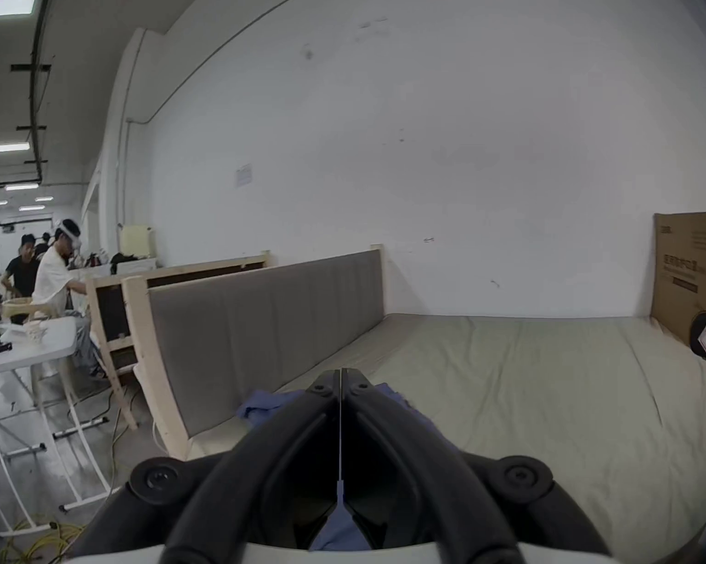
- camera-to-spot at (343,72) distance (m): 1.31
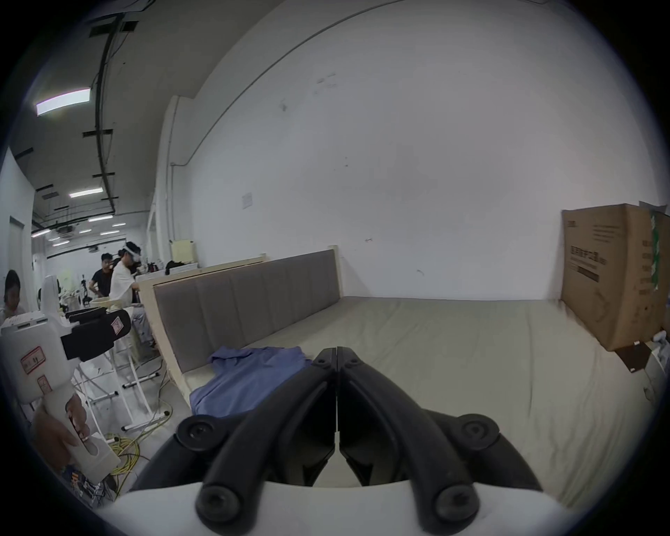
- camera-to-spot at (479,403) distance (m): 0.32
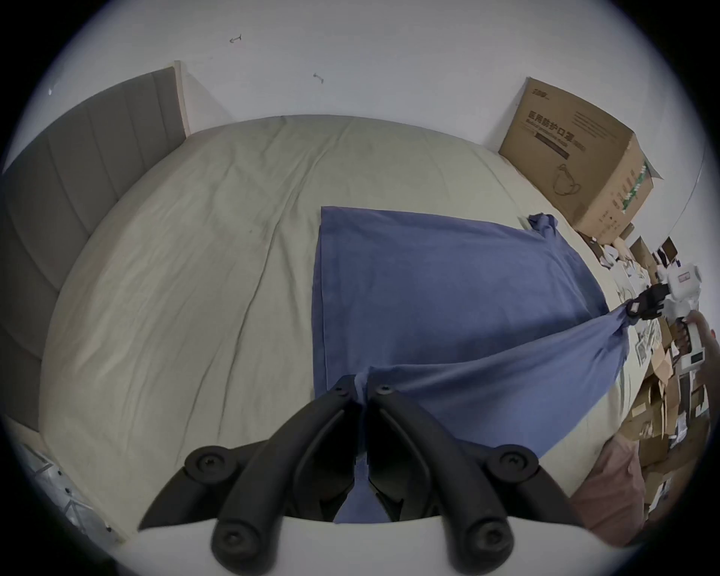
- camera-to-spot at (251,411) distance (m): 0.14
